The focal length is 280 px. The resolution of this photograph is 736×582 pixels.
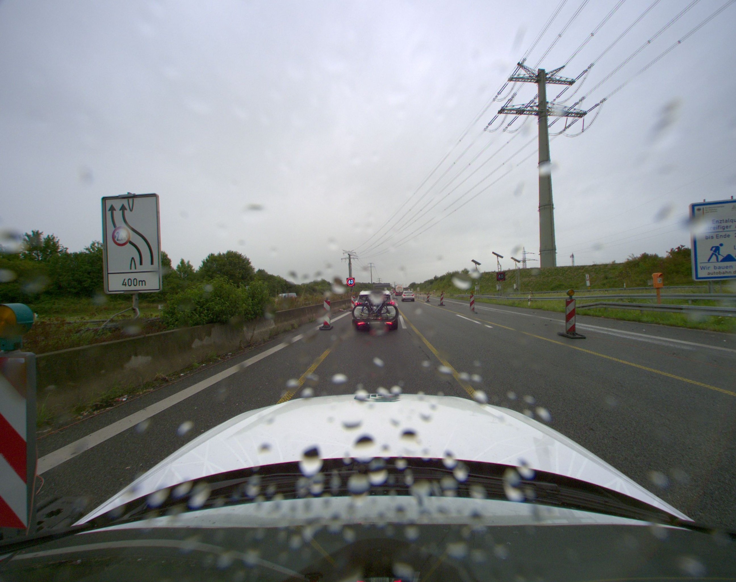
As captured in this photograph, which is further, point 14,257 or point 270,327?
point 14,257

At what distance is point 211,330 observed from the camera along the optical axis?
659 cm

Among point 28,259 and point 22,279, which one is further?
point 28,259

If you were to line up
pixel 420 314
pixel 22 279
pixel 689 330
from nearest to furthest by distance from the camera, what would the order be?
pixel 689 330, pixel 420 314, pixel 22 279

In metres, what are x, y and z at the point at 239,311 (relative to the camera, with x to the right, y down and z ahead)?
(-3.55, 0.59, 7.31)

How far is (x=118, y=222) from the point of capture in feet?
19.0

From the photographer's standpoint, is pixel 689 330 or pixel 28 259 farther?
pixel 28 259

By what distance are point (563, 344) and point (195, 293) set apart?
981 centimetres

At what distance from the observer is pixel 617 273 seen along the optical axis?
48.9 m

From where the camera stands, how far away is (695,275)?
15.0 metres

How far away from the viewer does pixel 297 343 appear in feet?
26.8

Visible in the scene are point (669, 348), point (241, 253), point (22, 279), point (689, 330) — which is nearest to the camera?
point (669, 348)

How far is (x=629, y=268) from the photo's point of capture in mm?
48581

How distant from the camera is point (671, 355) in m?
6.00

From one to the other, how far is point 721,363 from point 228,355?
10.3 m

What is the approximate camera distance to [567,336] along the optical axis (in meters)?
8.66

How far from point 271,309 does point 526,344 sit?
790cm

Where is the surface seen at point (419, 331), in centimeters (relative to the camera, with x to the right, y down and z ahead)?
(173, 155, 1021)

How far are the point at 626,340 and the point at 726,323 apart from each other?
15.5ft

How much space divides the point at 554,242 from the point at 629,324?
7340 cm

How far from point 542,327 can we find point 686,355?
4805mm

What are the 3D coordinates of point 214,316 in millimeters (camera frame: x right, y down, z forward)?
(-3859, 649, 6687)

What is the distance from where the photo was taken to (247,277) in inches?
2563
